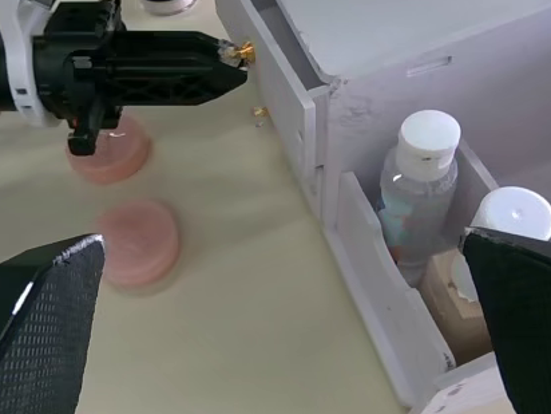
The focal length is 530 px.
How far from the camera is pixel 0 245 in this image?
31.3cm

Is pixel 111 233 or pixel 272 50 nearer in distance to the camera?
pixel 272 50

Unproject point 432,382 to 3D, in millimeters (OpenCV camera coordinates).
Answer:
(61, 69, 209)

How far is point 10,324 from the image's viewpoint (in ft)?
0.199

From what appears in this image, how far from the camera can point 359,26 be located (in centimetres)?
23.4

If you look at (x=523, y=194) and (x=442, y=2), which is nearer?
(x=523, y=194)

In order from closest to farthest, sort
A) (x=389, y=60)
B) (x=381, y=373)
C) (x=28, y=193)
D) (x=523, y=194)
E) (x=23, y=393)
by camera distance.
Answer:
(x=23, y=393) < (x=523, y=194) < (x=389, y=60) < (x=381, y=373) < (x=28, y=193)

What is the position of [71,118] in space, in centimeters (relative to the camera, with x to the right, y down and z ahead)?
(-11.0, -4.8, 27.2)

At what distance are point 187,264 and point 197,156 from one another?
8.4 centimetres

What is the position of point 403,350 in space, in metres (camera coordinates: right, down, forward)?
(0.059, 0.066, 0.247)

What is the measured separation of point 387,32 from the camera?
23.0cm

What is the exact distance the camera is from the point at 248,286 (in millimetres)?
295

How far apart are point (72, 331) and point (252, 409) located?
0.639 ft

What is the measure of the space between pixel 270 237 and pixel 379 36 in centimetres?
13.4

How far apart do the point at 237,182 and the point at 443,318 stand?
0.529 feet

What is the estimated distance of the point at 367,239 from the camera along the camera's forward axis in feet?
0.817

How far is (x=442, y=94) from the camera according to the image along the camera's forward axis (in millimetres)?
243

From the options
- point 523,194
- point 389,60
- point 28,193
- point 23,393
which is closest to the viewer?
point 23,393

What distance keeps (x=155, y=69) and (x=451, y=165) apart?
0.487ft

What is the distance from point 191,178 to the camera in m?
0.341

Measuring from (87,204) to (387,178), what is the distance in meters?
0.196

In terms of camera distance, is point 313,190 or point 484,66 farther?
point 313,190

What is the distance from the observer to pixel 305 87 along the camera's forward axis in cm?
24.2
